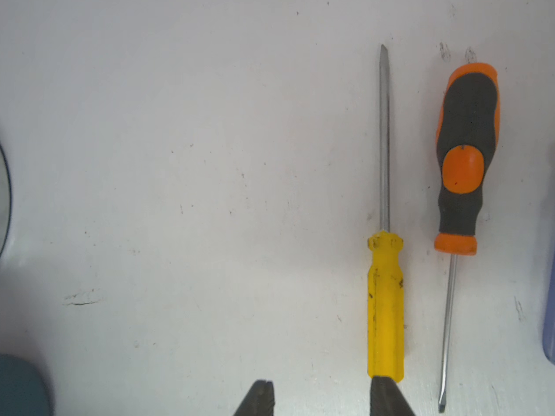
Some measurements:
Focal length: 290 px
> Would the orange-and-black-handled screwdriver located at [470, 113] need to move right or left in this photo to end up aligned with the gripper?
Left.
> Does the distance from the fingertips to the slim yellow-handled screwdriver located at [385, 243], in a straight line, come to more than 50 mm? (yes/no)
Yes.
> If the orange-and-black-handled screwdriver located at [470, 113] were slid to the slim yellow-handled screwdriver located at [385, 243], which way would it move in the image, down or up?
Down.
